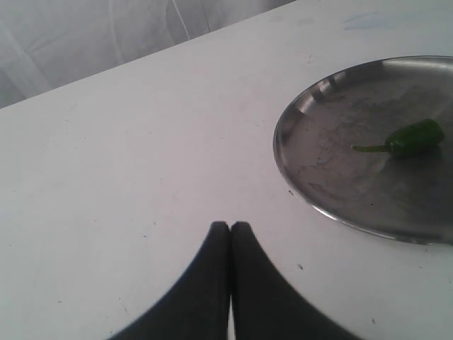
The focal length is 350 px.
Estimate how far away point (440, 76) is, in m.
0.369
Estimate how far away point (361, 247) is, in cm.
23.9
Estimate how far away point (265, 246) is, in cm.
25.8
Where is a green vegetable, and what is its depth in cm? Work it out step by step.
Location: (420, 136)
Edge pixels: (394, 131), (404, 157)
Span in the image = √((404 − 394)² + (157 − 131)²) = 28 px
Real span ≈ 2.1 cm
Depth = focal length × real span / span in the image = 350 × 2.1 / 28 = 26.2 cm
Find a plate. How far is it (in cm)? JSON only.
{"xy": [383, 195], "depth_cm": 26.3}
